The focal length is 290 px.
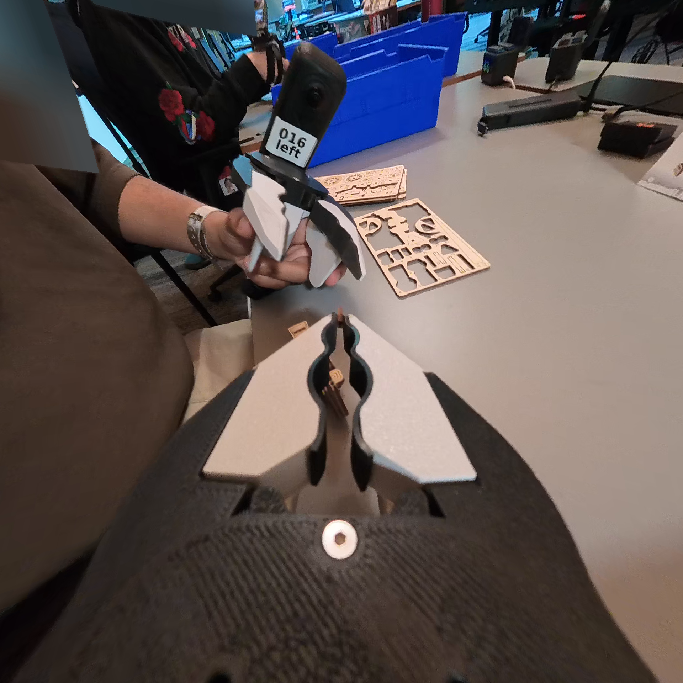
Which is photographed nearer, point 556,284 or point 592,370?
point 592,370

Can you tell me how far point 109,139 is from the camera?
110.43 inches

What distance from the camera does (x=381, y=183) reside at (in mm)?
402

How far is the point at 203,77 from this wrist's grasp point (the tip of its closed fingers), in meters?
1.075

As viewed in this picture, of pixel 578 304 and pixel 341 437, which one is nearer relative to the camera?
pixel 341 437

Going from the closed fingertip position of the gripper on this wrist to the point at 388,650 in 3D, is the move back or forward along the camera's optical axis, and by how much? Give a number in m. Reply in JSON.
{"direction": "back", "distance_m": 0.114}

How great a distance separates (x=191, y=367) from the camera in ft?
1.065

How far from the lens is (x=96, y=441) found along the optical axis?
20.6 centimetres

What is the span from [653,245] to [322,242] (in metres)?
0.278

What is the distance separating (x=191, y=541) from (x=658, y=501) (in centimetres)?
20.4

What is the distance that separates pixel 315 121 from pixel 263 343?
19.6 centimetres

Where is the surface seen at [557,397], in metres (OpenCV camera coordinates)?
(0.135, 0.035, 0.179)

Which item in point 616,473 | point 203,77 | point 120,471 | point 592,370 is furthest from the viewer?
point 203,77

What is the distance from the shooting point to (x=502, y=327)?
221 millimetres

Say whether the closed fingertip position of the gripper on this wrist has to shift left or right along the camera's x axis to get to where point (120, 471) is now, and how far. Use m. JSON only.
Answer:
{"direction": "left", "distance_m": 0.165}

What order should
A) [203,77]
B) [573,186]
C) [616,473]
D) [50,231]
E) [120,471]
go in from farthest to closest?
[203,77], [573,186], [50,231], [120,471], [616,473]

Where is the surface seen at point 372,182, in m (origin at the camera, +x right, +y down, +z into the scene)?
(0.044, -0.228, 0.411)

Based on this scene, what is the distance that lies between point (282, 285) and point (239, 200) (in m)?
0.831

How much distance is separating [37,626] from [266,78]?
3.713ft

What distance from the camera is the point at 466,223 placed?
31.9 cm

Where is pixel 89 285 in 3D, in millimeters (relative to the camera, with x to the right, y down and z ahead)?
(-219, -49, 249)

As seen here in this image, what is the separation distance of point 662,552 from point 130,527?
0.672 feet

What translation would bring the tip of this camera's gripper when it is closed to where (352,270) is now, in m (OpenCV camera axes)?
(0.008, -0.033, 0.040)

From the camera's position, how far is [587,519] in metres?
0.140

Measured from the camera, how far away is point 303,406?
8.1 cm

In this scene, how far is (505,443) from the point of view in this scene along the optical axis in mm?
71
